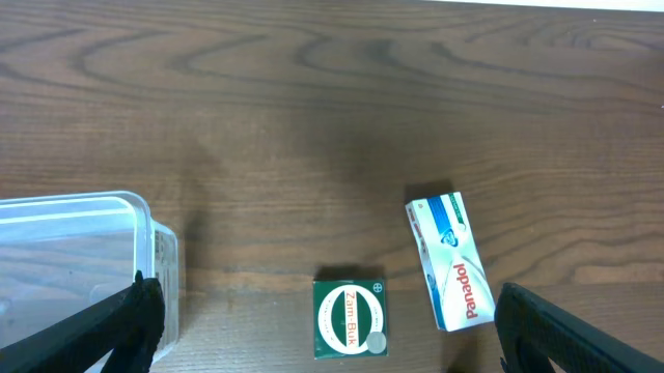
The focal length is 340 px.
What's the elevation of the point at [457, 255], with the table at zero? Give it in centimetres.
3.2 centimetres
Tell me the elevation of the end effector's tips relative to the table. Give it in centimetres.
23.0 centimetres
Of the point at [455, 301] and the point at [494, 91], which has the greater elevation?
The point at [455, 301]
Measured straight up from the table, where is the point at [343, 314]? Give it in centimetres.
2.7 centimetres
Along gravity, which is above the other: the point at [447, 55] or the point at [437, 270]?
The point at [437, 270]
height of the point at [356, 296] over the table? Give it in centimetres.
2.7 centimetres
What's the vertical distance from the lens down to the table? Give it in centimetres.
33.0 centimetres
